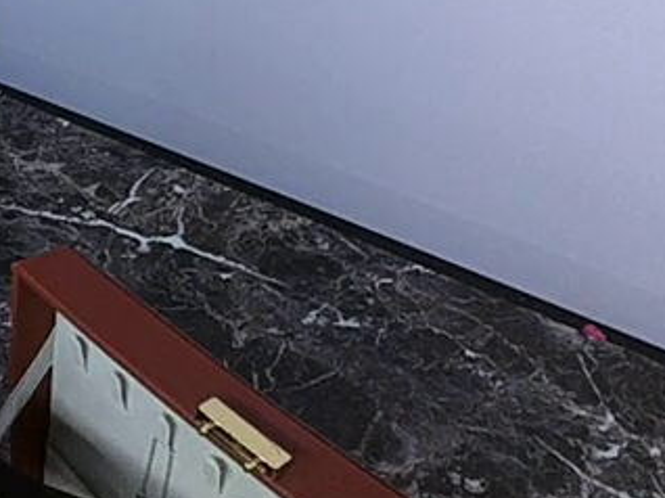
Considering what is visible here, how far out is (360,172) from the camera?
2.011 feet

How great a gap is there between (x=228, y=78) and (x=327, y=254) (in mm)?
178

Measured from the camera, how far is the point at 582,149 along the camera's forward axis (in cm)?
50.6

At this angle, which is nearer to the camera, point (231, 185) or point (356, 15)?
point (356, 15)

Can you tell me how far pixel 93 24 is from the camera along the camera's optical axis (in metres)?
0.645

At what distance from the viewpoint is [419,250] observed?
2.059ft

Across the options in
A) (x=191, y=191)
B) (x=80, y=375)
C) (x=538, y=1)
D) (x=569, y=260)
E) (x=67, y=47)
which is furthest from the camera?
(x=67, y=47)

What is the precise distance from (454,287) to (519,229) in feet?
0.231

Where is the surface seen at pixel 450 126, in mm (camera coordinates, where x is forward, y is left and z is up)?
(547, -93, 92)

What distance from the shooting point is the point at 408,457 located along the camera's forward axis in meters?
0.465

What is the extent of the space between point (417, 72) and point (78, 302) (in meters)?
0.356

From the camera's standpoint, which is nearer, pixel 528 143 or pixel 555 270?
pixel 528 143

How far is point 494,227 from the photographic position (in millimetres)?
583

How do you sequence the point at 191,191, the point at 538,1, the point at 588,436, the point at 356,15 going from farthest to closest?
the point at 191,191 > the point at 356,15 > the point at 588,436 > the point at 538,1

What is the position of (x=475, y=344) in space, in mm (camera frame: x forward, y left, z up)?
(540, -110, -73)

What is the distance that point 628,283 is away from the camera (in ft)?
1.817

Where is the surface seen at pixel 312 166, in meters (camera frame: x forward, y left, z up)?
(0.630, 0.017, 0.073)

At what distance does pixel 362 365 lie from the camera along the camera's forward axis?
51.7 centimetres

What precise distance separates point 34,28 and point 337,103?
14.00 inches

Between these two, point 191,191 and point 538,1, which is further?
point 191,191

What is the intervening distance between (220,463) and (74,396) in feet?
0.293

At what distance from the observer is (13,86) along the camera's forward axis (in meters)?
0.758

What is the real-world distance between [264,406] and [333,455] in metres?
0.028
